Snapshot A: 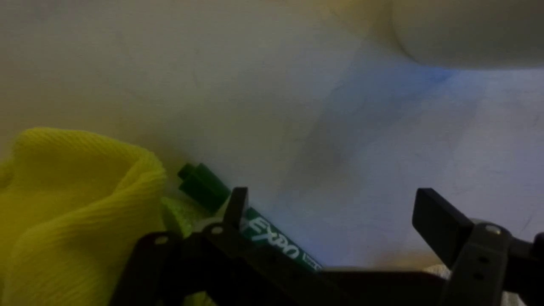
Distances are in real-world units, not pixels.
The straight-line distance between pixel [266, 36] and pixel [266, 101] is 3.4 cm.
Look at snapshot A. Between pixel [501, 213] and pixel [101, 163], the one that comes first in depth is pixel [101, 163].
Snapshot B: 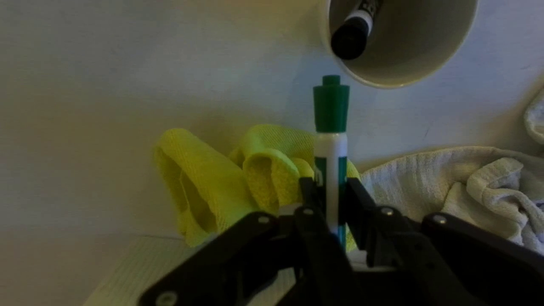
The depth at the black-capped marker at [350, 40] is 16.0 cm.
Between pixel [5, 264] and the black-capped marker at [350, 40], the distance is 45.2 cm.
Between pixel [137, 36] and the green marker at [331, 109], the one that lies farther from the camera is pixel [137, 36].
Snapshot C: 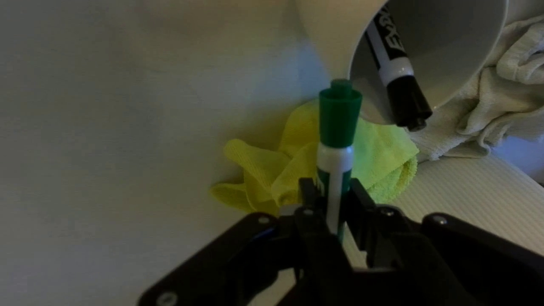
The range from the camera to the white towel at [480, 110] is 32.1 cm.
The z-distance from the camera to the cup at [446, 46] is 17.6 cm.
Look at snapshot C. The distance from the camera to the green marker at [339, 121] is 12.9 cm.
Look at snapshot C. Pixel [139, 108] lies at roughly 24.4 cm from the camera.
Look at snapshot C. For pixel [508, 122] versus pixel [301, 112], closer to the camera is pixel [301, 112].
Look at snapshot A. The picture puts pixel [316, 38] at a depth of 16.5 cm.
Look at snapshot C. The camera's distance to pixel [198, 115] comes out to 26.3 cm.
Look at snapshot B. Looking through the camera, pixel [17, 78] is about 28.5 cm away.
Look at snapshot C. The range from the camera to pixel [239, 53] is 23.5 cm.
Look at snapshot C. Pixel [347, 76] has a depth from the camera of 14.2 cm.
